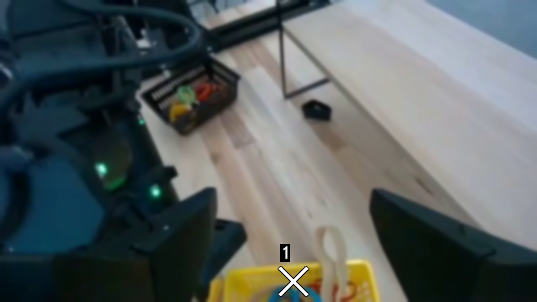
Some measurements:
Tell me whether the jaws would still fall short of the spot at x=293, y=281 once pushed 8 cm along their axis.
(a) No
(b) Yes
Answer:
b
